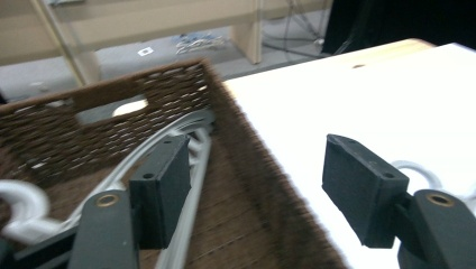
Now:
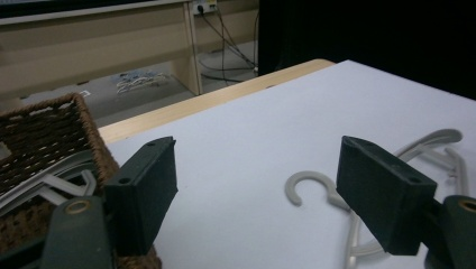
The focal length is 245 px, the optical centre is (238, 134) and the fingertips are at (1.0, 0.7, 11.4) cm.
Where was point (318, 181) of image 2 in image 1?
[420, 171]
